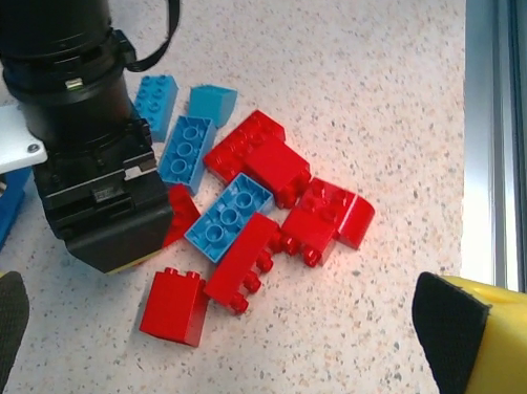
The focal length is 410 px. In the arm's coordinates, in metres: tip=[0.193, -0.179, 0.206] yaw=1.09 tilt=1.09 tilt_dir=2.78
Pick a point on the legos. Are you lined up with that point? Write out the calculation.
Legos: at (235, 216)
Going straight down, the gripper lands at: (292, 378)
Offset right in the picture ≈ -0.030 m
Offset up in the picture ≈ 0.104 m
Picture right, in the arm's axes = (cos(yaw), sin(yaw)) = (cos(1.09), sin(1.09)) = (0.462, 0.887)
Picture up, in the arm's axes = (-sin(yaw), cos(yaw)) = (-0.887, 0.462)
Move = offset right × picture right + offset up × picture up = -0.030 × (0.462, 0.887) + 0.104 × (-0.887, 0.462) = (-0.106, 0.021) m
New position = tip + move = (0.193, -0.179) + (-0.106, 0.021) = (0.087, -0.158) m
Distance to move = √((-0.106)² + 0.021²) = 0.108 m
Lined up (within 0.02 m)? 0.108 ≥ 0.02, so no
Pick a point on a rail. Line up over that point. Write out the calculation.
Rail: at (508, 106)
Going straight down, the gripper lands at: (292, 378)
Offset right in the picture ≈ 0.185 m
Offset up in the picture ≈ 0.182 m
Picture right, in the arm's axes = (cos(yaw), sin(yaw)) = (cos(1.09), sin(1.09)) = (0.462, 0.887)
Picture up, in the arm's axes = (-sin(yaw), cos(yaw)) = (-0.887, 0.462)
Move = offset right × picture right + offset up × picture up = 0.185 × (0.462, 0.887) + 0.182 × (-0.887, 0.462) = (-0.076, 0.248) m
New position = tip + move = (0.193, -0.179) + (-0.076, 0.248) = (0.117, 0.069) m
Distance to move = √((-0.076)² + 0.248²) = 0.259 m
Lined up before the move (within 0.02 m)? 0.259 ≥ 0.02, so no
